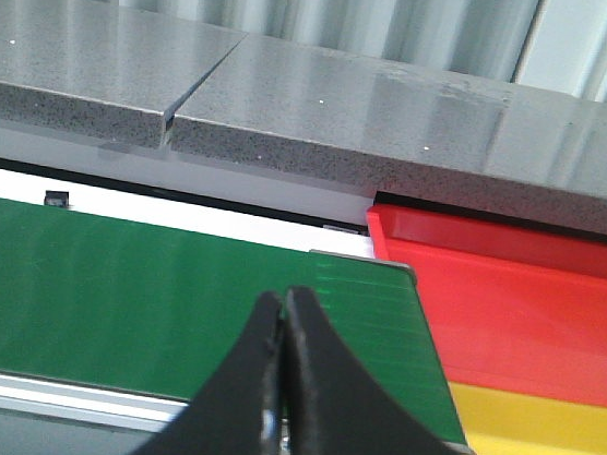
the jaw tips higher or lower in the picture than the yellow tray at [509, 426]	Higher.
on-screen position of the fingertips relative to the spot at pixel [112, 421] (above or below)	Above.
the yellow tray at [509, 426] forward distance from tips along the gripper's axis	172 millimeters.
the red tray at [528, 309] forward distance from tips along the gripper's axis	325 millimeters.
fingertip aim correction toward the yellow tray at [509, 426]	Right: 140 millimeters, down: 194 millimeters.
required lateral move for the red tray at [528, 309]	Right.
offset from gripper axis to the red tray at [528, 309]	Right: 219 millimeters, down: 207 millimeters.
